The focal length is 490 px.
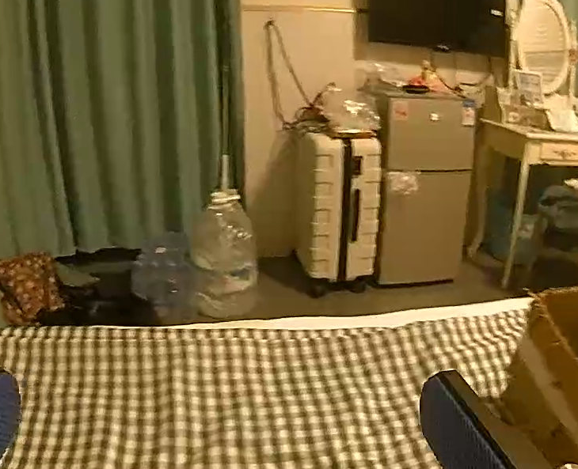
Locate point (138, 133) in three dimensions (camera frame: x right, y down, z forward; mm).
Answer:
(-655, -451, 2050)

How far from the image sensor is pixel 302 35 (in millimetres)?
1969

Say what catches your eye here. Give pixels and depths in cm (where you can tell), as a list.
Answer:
- open cardboard box [554, 403]: 40.0 cm
- wall television [436, 1]: 191.8 cm
- white suitcase [336, 202]: 181.8 cm
- small grey fridge [423, 185]: 187.0 cm
- oval mirror [541, 39]

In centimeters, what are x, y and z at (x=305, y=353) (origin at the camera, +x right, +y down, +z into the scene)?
(2.3, 15.1, 60.8)

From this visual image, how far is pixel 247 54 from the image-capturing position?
1.973m

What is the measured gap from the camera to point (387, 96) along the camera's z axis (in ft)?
5.802

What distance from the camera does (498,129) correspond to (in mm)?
1996

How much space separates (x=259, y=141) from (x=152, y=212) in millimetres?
594

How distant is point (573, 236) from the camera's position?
1.942 meters

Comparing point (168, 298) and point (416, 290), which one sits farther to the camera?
point (416, 290)

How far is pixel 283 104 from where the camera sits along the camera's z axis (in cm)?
206.0

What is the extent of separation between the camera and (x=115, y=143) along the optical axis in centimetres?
203.0

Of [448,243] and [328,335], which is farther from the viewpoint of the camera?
[448,243]

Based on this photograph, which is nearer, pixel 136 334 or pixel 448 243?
pixel 136 334

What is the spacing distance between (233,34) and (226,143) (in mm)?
483

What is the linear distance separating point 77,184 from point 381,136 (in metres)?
1.331

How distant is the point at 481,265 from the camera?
2.209 m

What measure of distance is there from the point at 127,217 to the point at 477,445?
2.220 meters
